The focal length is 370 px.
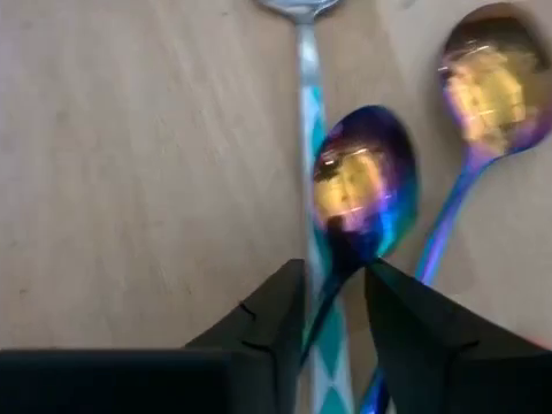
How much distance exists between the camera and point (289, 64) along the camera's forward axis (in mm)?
123

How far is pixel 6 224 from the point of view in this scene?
11.4cm

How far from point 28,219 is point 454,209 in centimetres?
13.1

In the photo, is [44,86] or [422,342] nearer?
[422,342]

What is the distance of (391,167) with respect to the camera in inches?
3.86

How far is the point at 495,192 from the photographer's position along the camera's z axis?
0.119 meters

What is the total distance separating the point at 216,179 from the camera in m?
0.117

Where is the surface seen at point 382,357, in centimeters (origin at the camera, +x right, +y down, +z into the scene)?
(2.6, 3.6, 8.8)

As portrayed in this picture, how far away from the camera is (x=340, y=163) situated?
9.8cm

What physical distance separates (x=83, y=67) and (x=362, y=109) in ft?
0.292

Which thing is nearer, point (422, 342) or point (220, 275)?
point (422, 342)

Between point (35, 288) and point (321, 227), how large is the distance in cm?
8.6

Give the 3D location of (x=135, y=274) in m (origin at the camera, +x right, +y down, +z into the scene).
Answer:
(-0.042, 0.020, 0.113)

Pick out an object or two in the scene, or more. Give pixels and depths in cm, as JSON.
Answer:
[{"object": "iridescent spoon", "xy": [362, 183], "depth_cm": 9.6}, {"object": "teal handle", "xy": [307, 115], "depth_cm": 11.7}]

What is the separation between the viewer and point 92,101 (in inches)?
4.70

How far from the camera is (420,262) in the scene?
11.3 centimetres

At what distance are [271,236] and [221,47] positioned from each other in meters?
0.064
